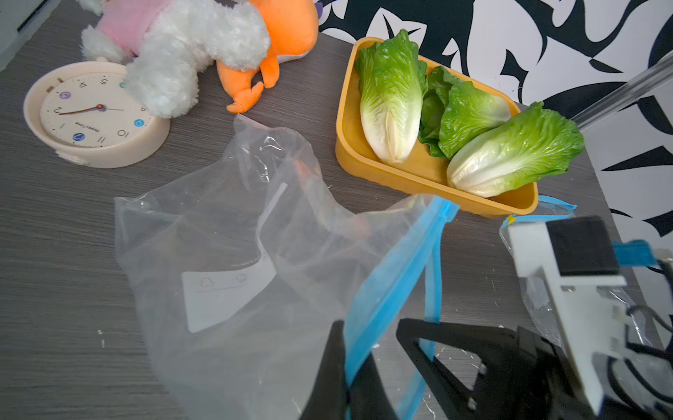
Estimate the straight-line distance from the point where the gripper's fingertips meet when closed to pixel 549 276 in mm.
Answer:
126

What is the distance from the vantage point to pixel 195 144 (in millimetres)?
325

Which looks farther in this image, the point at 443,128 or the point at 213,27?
the point at 443,128

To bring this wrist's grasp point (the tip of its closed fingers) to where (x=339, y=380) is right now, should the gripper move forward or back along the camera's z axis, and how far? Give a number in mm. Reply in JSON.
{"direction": "back", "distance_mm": 31}

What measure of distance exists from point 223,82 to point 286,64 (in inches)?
5.19

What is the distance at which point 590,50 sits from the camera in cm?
51.2

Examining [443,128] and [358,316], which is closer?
[358,316]

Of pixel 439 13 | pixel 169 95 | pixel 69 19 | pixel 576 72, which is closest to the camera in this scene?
pixel 169 95

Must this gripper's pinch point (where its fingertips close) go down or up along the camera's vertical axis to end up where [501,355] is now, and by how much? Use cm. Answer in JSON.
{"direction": "down", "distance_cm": 3.5}

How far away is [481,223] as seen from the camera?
1.399 feet

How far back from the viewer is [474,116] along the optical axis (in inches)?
15.54

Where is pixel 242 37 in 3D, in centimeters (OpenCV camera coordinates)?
(-11.9, -18.1, 27.7)

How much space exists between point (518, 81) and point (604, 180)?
0.32m

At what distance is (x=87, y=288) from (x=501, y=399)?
1.218 ft

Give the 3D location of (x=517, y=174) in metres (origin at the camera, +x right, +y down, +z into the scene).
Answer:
(0.271, -0.039, 0.365)

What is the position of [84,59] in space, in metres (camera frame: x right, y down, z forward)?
(-0.354, -0.182, 0.320)

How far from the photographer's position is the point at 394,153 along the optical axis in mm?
358

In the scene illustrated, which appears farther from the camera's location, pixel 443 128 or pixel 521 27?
pixel 521 27

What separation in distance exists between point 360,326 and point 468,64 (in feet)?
2.11

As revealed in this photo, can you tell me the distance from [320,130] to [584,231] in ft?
1.11

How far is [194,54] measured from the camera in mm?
298

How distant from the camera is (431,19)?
18.47 inches

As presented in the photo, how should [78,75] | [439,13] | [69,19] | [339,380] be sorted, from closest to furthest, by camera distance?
[339,380] < [78,75] < [69,19] < [439,13]

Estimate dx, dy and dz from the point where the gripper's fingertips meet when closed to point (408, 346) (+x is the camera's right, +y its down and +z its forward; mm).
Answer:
(50, 53, 84)

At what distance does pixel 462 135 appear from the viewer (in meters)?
0.41

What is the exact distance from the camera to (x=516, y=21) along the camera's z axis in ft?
1.54

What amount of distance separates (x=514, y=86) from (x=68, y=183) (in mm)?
854
